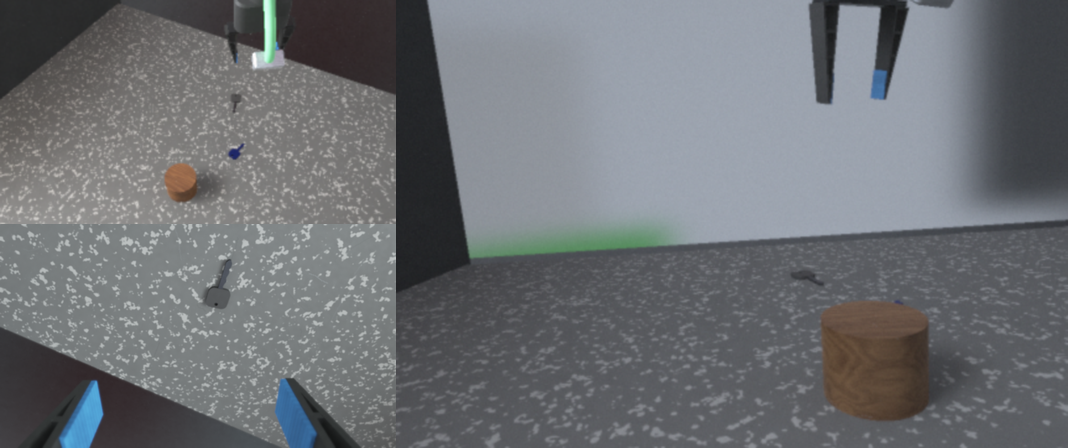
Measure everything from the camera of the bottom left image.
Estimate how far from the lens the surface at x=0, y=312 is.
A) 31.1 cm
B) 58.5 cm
A
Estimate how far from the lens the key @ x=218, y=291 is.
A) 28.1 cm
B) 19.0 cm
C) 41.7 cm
A
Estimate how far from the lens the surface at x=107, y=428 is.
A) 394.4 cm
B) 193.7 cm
B
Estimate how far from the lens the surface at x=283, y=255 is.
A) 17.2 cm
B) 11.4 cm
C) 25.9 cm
C
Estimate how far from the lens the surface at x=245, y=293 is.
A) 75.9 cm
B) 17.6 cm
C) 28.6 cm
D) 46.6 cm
C
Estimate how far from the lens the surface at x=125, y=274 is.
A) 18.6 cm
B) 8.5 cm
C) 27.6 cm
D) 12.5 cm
C
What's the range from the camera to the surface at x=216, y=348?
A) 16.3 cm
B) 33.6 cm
B
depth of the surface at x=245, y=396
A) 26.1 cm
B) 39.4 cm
B
